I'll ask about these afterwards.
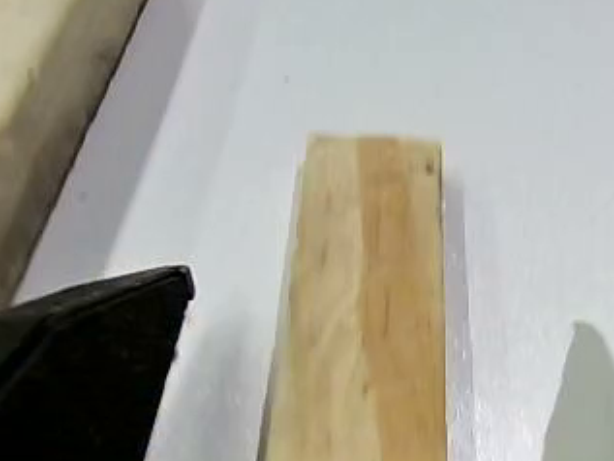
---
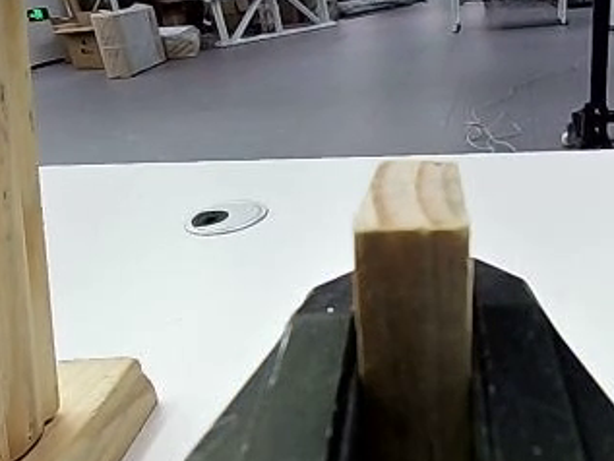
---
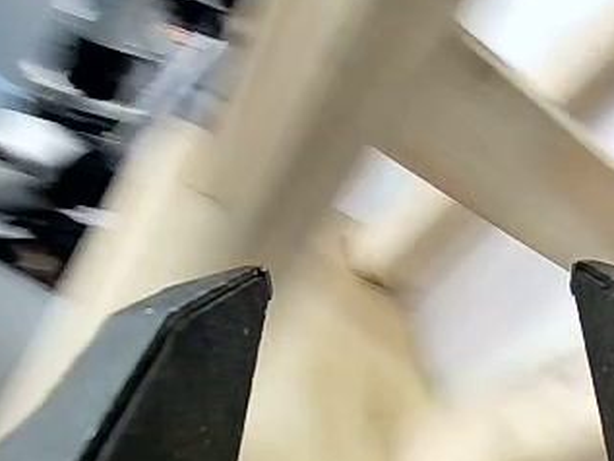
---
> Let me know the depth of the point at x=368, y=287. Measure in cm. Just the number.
30.8
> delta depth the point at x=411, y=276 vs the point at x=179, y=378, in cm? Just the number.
23.9
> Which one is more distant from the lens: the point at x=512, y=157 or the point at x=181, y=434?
point at x=512, y=157
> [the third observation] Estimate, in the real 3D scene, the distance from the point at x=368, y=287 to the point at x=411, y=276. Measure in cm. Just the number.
2.5
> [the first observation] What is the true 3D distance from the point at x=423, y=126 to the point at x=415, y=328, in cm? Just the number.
6.2
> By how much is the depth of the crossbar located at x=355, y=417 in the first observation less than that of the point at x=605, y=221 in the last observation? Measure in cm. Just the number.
2.8
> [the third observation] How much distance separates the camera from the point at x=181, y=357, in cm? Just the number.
7.3
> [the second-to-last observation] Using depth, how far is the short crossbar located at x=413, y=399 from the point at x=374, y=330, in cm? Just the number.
1.0
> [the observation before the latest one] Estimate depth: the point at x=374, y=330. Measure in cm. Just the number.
6.4
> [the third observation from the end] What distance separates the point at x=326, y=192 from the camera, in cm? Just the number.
12.1
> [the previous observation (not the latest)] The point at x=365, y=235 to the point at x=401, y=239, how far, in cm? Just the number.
0.4
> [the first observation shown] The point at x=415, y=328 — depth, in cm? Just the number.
10.2
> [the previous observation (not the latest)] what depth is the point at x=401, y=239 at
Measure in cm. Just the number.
6.1
